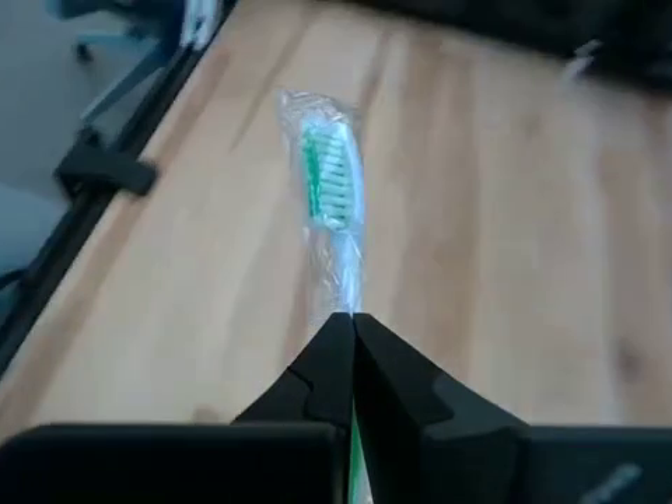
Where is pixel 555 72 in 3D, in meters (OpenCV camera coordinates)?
(0.194, -0.159, 0.413)

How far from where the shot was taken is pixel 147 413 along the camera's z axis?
8.58 inches

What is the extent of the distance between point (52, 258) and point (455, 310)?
0.778 feet

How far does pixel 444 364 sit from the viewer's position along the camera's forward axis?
256mm

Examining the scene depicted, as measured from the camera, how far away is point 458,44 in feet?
1.359

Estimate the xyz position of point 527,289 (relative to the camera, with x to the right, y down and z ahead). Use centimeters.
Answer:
(11.9, 2.3, 29.0)

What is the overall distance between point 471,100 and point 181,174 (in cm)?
23.9

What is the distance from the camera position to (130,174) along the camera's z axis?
28.1cm

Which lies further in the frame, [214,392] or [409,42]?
[409,42]

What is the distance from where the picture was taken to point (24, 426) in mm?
205

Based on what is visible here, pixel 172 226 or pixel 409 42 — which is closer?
pixel 172 226

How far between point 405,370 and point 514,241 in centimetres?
25.8

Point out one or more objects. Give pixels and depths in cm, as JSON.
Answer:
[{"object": "wrapped green toothbrush", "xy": [329, 210], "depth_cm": 11.9}]

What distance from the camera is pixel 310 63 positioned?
1.218ft

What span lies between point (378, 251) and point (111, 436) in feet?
0.845

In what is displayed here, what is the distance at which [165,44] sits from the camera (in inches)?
14.19

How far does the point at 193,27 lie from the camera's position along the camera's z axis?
361mm

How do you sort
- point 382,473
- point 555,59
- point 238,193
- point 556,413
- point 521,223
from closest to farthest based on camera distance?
point 382,473
point 556,413
point 238,193
point 521,223
point 555,59
